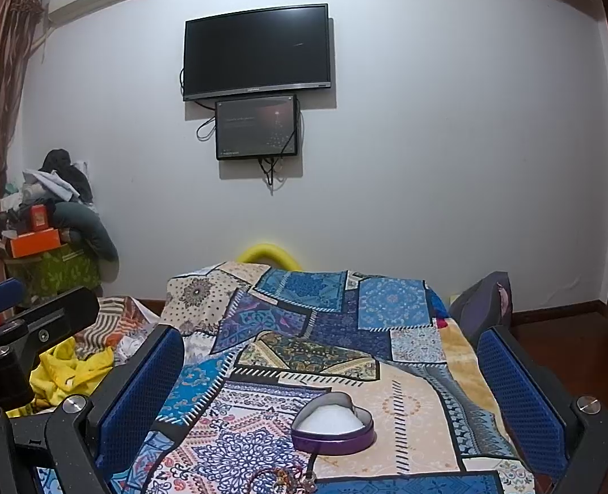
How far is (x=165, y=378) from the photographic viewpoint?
99 millimetres

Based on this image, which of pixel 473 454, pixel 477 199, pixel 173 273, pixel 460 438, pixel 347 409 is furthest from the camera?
pixel 173 273

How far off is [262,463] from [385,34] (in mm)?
1736

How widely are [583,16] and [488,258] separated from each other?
1673 mm

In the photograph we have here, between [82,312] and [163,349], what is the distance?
6.6 cm

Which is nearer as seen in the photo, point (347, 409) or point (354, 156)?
point (347, 409)

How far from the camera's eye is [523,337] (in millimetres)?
1593

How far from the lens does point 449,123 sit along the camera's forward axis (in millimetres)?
1517

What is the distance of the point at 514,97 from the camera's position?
144.2 centimetres

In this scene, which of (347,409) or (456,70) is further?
(456,70)

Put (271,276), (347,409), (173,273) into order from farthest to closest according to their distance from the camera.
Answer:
(173,273) → (271,276) → (347,409)

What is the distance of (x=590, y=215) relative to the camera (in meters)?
1.54

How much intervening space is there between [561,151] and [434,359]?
153.7 centimetres

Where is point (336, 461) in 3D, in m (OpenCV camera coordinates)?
(0.033, 0.250, 0.352)

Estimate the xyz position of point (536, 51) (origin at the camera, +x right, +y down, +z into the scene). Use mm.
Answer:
(1244, -1049, 1359)

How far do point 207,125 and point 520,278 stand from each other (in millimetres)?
1852

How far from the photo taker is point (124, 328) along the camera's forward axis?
1.09 meters

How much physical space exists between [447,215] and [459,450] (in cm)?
145.2

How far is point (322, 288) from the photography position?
1.07 meters

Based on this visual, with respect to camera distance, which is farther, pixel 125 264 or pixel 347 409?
pixel 125 264

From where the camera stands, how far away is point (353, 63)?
4.907ft

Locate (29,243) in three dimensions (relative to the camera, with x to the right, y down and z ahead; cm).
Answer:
(-133.5, 0.2, 131.3)

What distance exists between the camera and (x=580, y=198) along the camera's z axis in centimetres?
152.3
